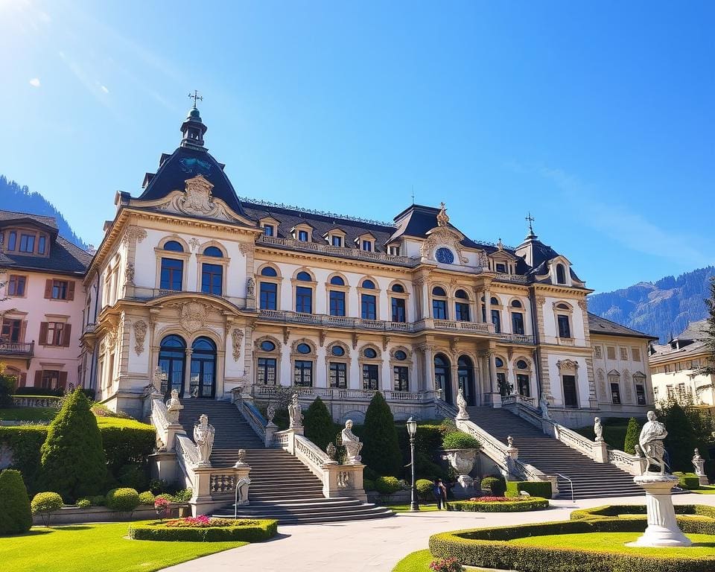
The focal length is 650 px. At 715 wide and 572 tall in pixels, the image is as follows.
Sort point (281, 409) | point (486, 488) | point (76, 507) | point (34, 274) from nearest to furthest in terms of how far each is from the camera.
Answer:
point (76, 507), point (486, 488), point (281, 409), point (34, 274)

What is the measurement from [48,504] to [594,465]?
27.9 metres

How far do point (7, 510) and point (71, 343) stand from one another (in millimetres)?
31696

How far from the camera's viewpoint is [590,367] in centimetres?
5469

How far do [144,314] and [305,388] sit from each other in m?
10.9

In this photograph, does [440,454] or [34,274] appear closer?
[440,454]

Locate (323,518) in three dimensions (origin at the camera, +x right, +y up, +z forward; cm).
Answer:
(-122, -835, 2339)

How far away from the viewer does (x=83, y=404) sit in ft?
84.9

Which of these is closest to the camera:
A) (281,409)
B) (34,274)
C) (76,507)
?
(76,507)

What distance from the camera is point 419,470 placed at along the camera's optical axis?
32.9 metres

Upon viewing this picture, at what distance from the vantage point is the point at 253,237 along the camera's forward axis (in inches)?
1650

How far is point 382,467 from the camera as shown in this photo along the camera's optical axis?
32.2 metres

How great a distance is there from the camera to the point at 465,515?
2477cm

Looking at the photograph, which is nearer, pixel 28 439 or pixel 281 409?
pixel 28 439

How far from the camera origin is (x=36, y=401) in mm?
36406

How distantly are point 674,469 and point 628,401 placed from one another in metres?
17.6

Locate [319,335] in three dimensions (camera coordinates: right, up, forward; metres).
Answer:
(-2.58, -3.39, 44.69)

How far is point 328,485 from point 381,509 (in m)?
2.37

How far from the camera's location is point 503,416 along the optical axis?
1751 inches

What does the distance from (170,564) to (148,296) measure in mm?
25333

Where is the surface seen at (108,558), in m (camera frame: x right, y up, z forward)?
(-5.63, -6.17, 14.73)

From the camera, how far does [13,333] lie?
46.5 metres
